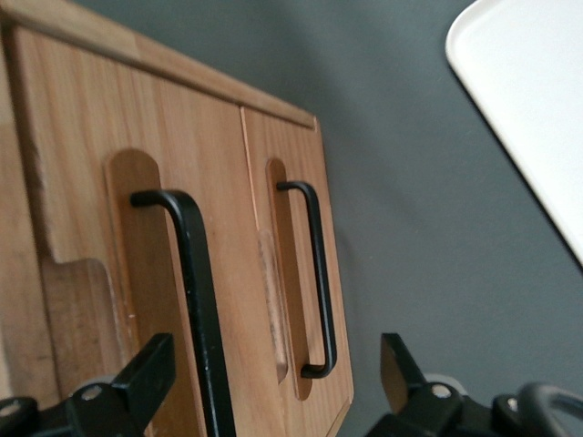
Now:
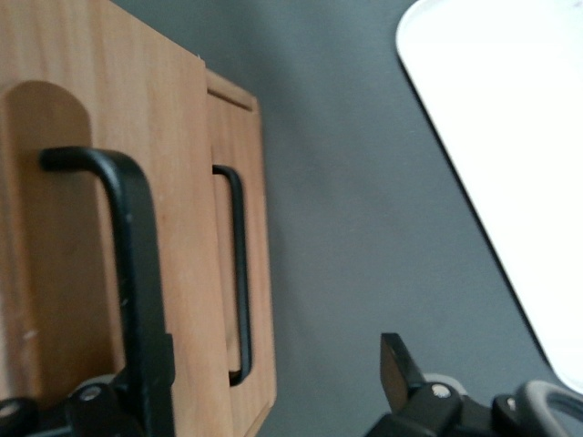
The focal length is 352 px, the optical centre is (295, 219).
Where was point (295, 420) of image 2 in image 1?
[374, 416]
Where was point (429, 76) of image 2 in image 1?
[481, 78]
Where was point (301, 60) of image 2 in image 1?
[355, 78]
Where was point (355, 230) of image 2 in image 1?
[420, 231]
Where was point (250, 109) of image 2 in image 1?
[313, 128]
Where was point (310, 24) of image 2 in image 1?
[361, 44]
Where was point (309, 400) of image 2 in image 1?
hidden
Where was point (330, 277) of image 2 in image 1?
[398, 277]
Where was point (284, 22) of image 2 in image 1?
[337, 46]
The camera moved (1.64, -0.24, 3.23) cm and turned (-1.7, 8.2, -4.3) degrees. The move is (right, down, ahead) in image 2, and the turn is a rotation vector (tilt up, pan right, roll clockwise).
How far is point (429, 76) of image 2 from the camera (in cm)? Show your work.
Same point in image 1: (481, 78)
Lens distortion: small
With the camera's turn undone = (481, 78) rotated by (1.7, -8.2, 4.3) degrees = (432, 87)
Shift in y = 87 − 76 = 11 px
Pixels from centre = 87 − 219 = -132 px
Depth = (focal length × move down − pixels from centre × move ahead) ÷ shift = (352 × (-0.24) − (-132) × 3.23) ÷ 11 = (-84.48 − (-426.36)) ÷ 11 = 341.88 ÷ 11 = 31.1 cm
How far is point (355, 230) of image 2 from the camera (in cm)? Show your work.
Same point in image 1: (420, 231)
Lens distortion: small
With the camera's turn undone = (420, 231) rotated by (1.7, -8.2, 4.3) degrees = (365, 227)
Shift in x = 365 − 355 = 10 px
Pixels from centre = 365 − 295 = 70 px
Depth = (focal length × move right − pixels from centre × move ahead) ÷ shift = (352 × 1.64 − 70 × 3.23) ÷ 10 = (577.28 − 226.1) ÷ 10 = 351.18 ÷ 10 = 35.1 cm
